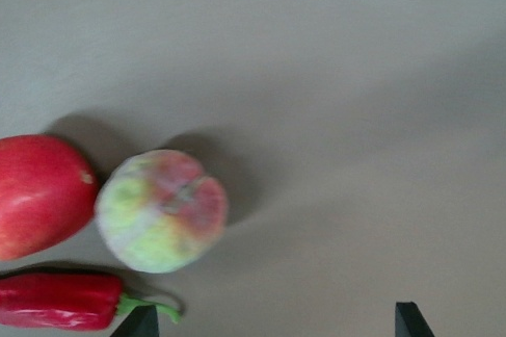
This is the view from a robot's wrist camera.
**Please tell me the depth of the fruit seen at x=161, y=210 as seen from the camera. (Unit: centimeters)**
21.7

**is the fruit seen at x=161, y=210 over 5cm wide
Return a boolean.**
True

